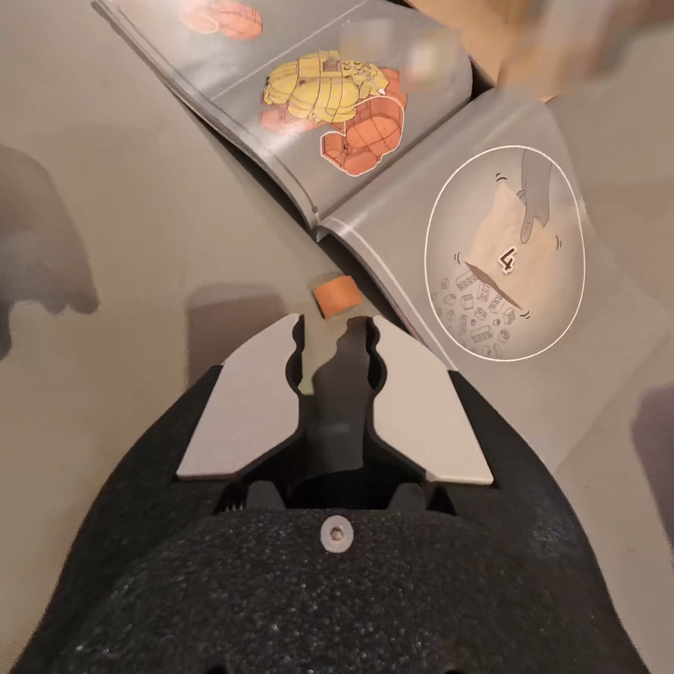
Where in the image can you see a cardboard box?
(547, 36)

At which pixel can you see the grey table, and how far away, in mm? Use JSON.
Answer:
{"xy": [127, 219], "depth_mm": 145}

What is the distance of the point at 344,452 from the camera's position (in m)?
0.140

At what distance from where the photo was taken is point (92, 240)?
14.2 centimetres

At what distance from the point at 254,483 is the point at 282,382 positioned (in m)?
0.032

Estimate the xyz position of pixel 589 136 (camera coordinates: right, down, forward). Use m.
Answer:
(0.163, -0.130, 0.183)

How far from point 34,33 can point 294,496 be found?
0.921 ft

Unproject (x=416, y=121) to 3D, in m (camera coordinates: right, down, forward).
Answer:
(0.042, -0.115, 0.151)

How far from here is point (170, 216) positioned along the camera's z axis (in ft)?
0.484

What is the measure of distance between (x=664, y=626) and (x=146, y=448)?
0.840ft

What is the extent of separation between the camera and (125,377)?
0.442ft

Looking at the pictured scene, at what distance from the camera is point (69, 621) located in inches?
1.67

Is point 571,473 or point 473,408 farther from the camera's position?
point 571,473

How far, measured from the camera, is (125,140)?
15.0 cm

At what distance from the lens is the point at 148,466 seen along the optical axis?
0.063 m

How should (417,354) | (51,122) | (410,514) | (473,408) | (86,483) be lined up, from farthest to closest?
(51,122)
(86,483)
(417,354)
(473,408)
(410,514)

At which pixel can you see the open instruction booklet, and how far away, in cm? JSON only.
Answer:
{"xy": [364, 153], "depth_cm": 14.3}

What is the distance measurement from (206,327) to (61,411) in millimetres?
73

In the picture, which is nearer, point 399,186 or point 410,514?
point 410,514

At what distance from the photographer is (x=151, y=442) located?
69 mm

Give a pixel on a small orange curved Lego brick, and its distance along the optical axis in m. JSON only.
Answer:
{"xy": [337, 296], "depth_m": 0.141}
